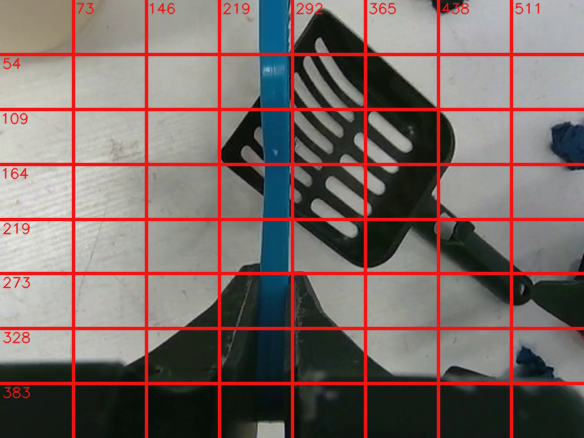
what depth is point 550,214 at 33.1 cm
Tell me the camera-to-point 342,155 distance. 28.7 cm
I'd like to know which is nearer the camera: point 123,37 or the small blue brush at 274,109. the small blue brush at 274,109
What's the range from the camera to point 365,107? 28.8 cm
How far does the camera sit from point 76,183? 24.9 cm
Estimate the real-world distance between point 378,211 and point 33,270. 19.2 cm
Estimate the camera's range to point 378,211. 28.9 cm
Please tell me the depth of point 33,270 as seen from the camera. 24.5 cm
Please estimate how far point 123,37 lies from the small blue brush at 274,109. 15.4 cm
